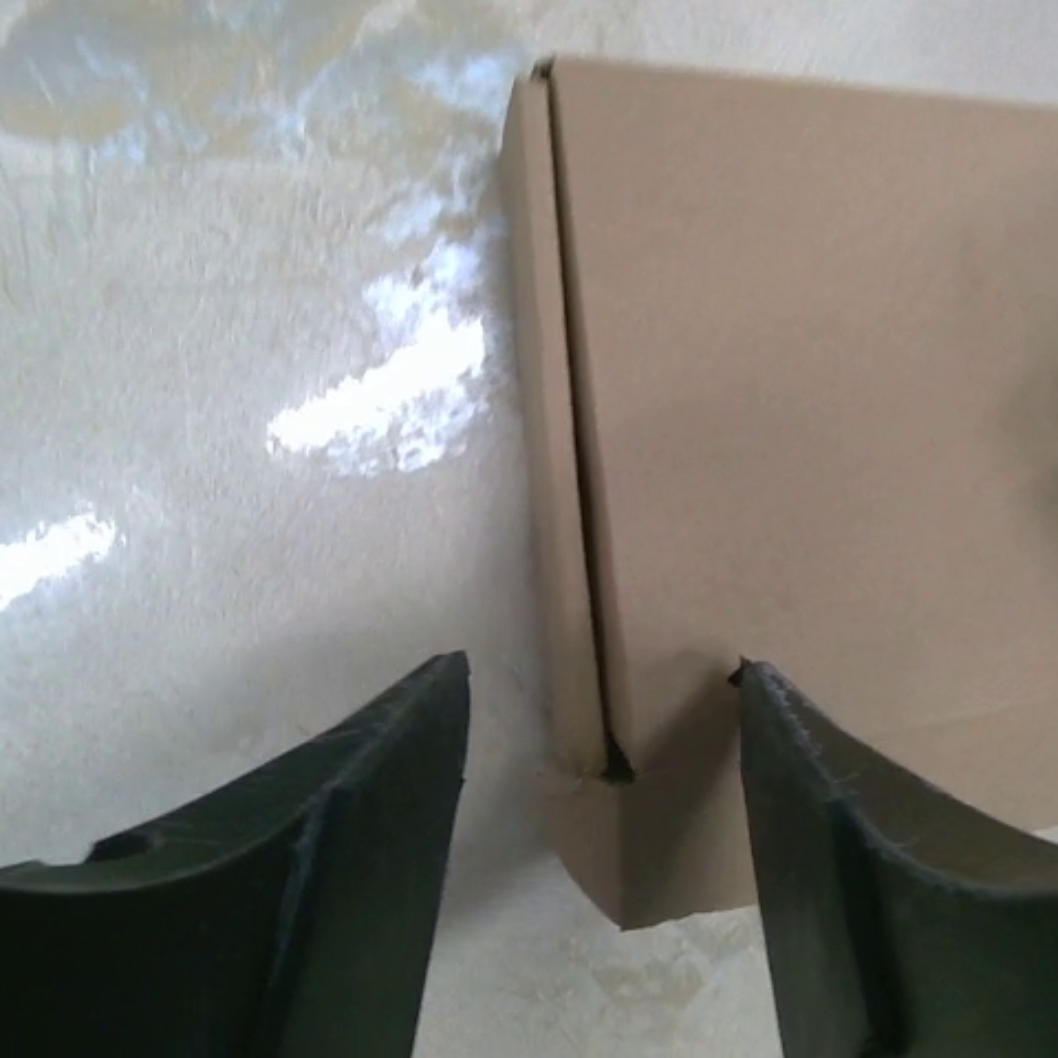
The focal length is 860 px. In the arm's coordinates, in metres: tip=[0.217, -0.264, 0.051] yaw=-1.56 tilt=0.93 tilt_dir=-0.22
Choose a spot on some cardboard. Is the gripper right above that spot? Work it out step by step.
Cardboard: at (838, 329)
Spot straight below the gripper: (590, 673)
Gap right in the image ≈ 0.050 m
Gap up in the image ≈ 0.066 m
Image right, in the arm's axes = (cos(yaw), sin(yaw)) = (cos(-1.56), sin(-1.56)) = (0.011, -1.000)
Image up, in the arm's axes = (-sin(yaw), cos(yaw)) = (1.000, 0.011)
Move = gap right * image right + gap up * image up = 0.050 * (0.011, -1.000) + 0.066 * (1.000, 0.011) = (0.067, -0.049) m
New position = tip + move = (0.217, -0.264) + (0.067, -0.049) = (0.284, -0.313) m
Distance to move = sqrt(0.067^2 + (-0.049)^2) = 0.083 m
Lined up (within 0.02 m)? 0.083 >= 0.02, so no
